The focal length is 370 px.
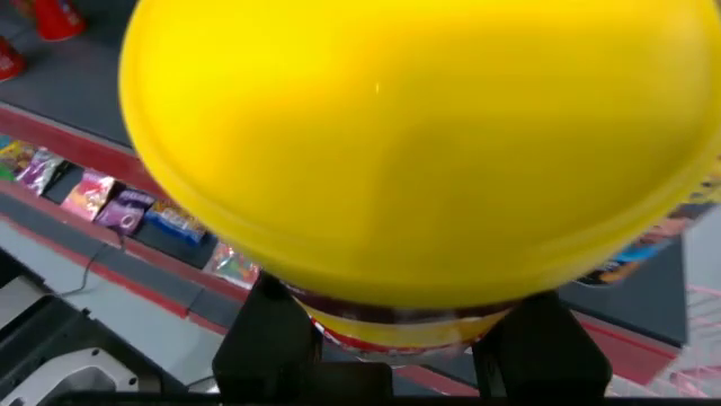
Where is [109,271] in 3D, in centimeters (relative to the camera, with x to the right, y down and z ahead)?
(-81.5, 21.7, 124.4)

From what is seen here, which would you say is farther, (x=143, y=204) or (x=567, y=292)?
(x=143, y=204)

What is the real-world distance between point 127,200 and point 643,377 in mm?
974

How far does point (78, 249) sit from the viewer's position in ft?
4.19

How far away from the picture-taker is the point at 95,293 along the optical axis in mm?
1297

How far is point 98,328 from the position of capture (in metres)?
0.45

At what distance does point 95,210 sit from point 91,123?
1.778 feet

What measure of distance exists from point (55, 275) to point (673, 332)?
1699 millimetres

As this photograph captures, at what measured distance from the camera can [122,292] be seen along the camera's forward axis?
1284 millimetres

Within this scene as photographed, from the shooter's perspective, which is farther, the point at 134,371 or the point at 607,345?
the point at 134,371

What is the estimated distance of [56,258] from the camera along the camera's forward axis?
1.37m

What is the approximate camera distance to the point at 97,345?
431 millimetres

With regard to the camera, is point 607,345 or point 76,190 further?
point 76,190

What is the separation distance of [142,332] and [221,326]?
0.986 feet

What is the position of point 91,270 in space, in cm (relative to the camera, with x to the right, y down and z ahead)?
(-90.5, 22.0, 128.8)

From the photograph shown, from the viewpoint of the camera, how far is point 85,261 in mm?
1269

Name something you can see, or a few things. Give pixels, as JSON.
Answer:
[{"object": "held maroon can", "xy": [394, 147]}]

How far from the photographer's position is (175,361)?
1161mm
